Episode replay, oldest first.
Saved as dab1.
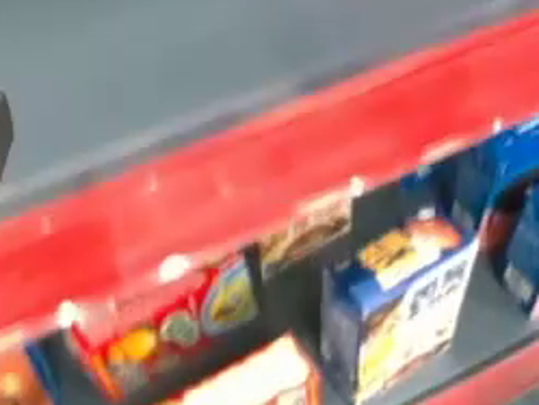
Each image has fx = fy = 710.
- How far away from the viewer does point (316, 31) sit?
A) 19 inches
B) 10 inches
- B
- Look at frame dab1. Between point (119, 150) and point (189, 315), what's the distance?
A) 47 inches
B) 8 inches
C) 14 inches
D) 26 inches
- C
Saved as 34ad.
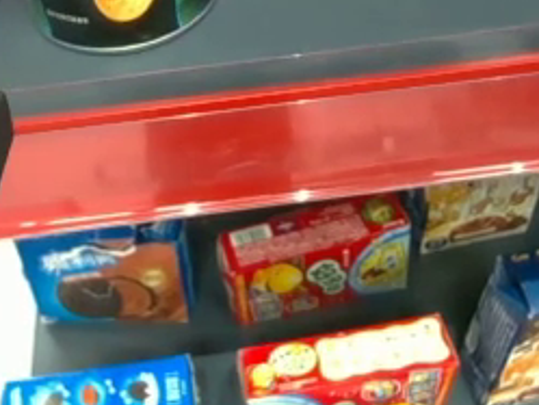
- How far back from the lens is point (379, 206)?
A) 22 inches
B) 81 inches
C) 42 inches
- A
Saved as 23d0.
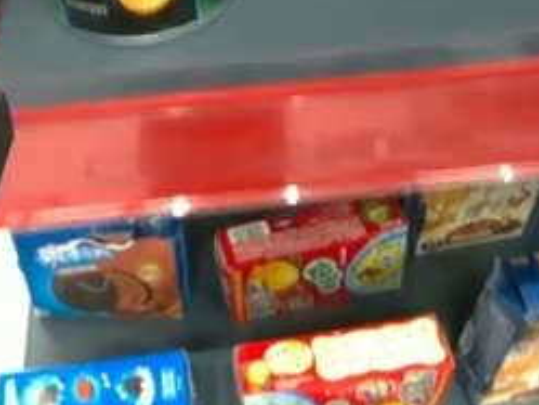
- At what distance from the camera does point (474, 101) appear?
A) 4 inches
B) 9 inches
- B
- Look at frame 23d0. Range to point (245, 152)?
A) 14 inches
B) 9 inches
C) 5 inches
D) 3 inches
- B
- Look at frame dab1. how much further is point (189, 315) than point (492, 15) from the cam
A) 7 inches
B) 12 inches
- B
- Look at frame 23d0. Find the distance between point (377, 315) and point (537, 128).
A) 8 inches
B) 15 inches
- B
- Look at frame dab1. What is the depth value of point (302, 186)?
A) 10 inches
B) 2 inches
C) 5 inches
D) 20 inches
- A
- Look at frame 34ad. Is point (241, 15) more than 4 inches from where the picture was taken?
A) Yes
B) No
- A
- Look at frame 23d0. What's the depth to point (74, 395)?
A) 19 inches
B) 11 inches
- A
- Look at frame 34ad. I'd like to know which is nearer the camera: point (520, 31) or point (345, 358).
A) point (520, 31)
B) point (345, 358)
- A
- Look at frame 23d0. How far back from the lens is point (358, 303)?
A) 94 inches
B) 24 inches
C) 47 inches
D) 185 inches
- B
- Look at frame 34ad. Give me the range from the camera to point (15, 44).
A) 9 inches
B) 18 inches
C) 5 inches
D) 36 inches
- A
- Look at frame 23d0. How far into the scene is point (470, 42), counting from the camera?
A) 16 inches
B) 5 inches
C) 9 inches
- C
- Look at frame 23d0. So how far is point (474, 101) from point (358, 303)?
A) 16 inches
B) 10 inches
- A
